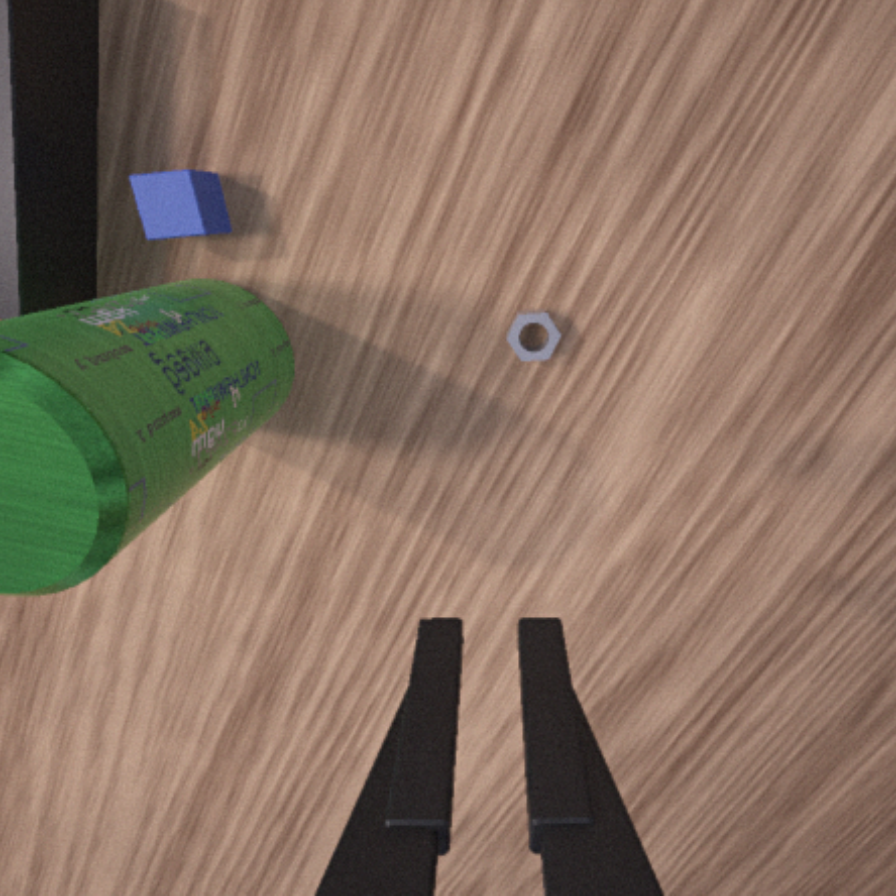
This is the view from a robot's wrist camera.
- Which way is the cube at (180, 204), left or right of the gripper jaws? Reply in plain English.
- I'm going with left.
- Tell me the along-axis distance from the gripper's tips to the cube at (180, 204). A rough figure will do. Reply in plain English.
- 12 cm.
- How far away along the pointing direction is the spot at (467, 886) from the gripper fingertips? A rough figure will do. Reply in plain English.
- 13 cm ahead.
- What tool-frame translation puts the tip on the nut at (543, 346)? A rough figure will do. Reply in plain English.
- 2 cm right, 3 cm up and 13 cm forward.
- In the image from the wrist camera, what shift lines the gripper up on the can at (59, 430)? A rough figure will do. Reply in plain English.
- Needs 9 cm left and 4 cm up to point at the can at (59, 430).
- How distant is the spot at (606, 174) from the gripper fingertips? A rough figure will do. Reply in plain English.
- 17 cm in a straight line.
